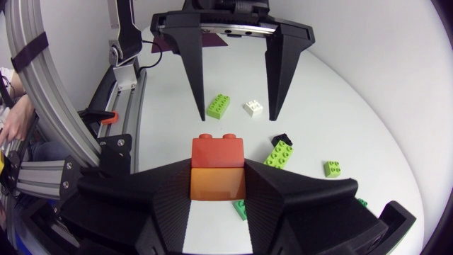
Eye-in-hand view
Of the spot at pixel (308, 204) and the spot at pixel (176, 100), the spot at pixel (176, 100) is lower.
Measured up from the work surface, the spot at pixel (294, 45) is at 225 mm.
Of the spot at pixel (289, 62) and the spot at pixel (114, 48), the spot at pixel (114, 48) is lower.
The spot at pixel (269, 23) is 234 mm above the work surface.
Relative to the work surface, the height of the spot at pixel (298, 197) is 216 mm.
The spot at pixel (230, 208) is 0 mm above the work surface.
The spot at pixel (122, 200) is 214 mm above the work surface.
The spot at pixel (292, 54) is 218 mm above the work surface.
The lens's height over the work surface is 260 mm.
